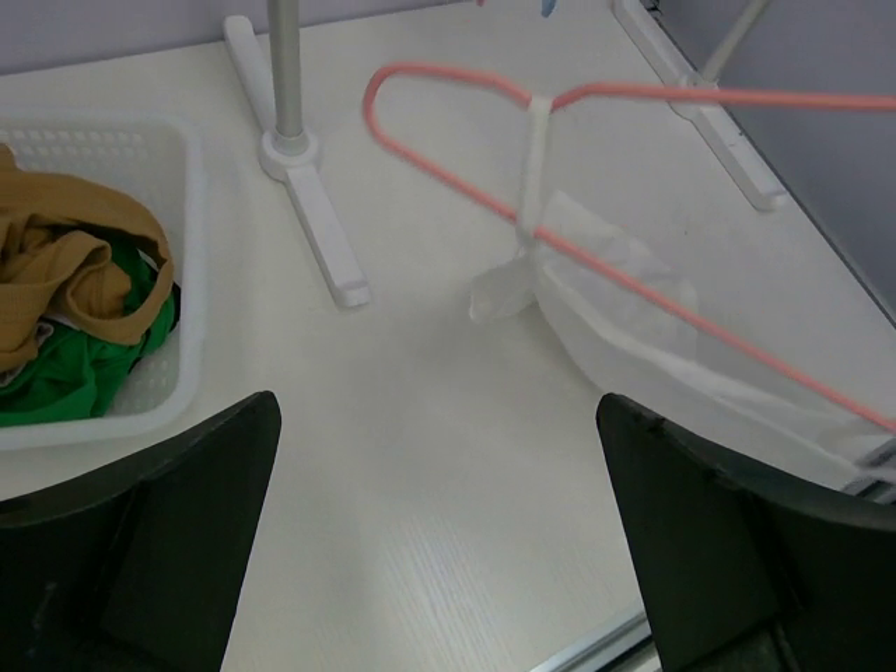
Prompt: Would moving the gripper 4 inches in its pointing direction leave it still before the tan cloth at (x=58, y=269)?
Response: Yes

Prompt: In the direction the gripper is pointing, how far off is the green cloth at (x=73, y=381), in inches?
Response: About 5.4 inches

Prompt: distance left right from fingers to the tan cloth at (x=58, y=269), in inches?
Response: Left by 9.8 inches

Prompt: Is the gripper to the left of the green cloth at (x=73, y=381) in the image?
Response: No

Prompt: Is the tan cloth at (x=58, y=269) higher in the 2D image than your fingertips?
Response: Yes

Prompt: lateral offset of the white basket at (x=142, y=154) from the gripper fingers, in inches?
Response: Left by 10.0 inches

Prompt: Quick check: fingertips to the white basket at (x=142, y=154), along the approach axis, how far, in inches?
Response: About 12.7 inches

